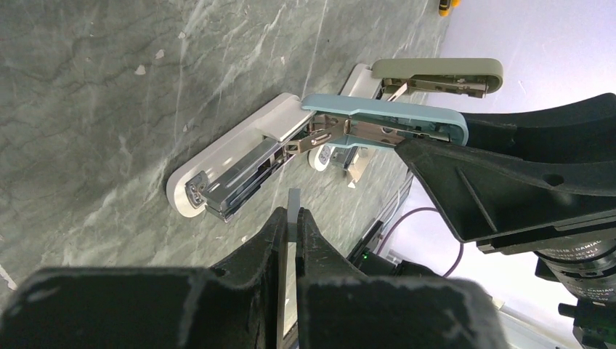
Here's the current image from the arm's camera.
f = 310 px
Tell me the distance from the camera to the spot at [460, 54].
22.5 inches.

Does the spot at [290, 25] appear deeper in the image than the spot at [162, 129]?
yes

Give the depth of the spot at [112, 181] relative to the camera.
Approximately 5.3 inches.

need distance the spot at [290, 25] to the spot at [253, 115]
Roughly 2.3 inches.

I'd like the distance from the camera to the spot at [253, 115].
Maybe 7.5 inches.

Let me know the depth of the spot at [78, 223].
5.1 inches or so.

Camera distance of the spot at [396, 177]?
Maybe 24.0 inches.

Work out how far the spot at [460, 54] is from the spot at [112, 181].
Close to 24.2 inches.

